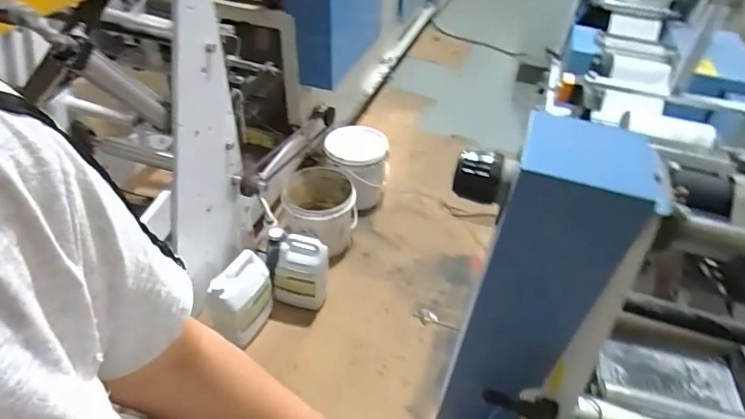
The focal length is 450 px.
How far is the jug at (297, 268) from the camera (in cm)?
152.0
